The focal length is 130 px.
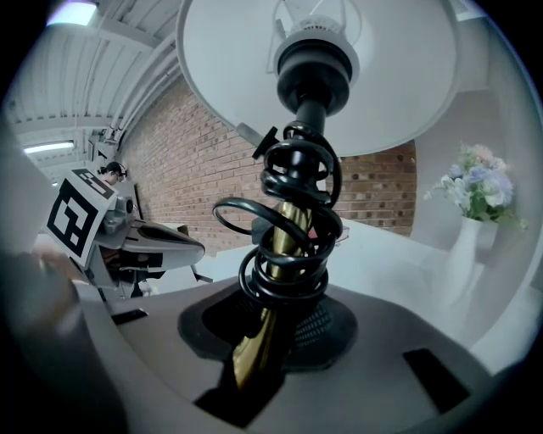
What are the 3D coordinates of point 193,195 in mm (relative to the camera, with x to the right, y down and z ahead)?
(-764, -185, 1115)

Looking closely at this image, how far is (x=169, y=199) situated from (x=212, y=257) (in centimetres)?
85.8

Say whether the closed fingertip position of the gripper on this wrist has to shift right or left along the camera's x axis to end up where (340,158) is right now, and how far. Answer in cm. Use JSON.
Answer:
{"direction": "right", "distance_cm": 40.6}

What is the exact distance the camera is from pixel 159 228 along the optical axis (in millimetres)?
149

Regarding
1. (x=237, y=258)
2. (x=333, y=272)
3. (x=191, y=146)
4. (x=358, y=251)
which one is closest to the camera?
(x=333, y=272)

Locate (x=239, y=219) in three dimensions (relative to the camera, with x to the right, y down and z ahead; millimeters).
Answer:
(-263, 43, 1008)

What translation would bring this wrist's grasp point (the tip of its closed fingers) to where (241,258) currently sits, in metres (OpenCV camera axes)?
(-0.118, 0.122, 0.387)

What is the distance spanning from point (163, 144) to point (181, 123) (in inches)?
15.61

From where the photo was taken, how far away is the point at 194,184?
1.077 metres

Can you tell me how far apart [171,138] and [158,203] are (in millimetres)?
868

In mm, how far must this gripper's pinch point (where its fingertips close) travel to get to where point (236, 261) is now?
411

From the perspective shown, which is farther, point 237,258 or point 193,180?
point 193,180

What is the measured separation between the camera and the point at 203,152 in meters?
0.961

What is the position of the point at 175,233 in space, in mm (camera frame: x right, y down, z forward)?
(-143, 28, 162)

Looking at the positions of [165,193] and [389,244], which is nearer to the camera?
[389,244]

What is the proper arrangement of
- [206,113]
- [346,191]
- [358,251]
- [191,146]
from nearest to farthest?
1. [358,251]
2. [346,191]
3. [206,113]
4. [191,146]

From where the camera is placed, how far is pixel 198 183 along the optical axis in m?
1.057

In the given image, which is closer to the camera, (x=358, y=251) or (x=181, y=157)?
(x=358, y=251)

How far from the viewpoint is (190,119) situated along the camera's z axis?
0.919 m

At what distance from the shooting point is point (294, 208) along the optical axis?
6.9 centimetres

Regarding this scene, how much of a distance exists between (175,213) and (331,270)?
1.619 m

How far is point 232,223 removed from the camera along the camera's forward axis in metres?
1.041

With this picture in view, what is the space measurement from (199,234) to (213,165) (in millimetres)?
711

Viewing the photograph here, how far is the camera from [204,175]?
101.7 centimetres

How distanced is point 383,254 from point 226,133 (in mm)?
1173

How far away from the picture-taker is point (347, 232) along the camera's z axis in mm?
525

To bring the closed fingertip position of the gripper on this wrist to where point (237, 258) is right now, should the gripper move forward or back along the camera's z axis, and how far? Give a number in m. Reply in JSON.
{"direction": "forward", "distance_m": 0.390}
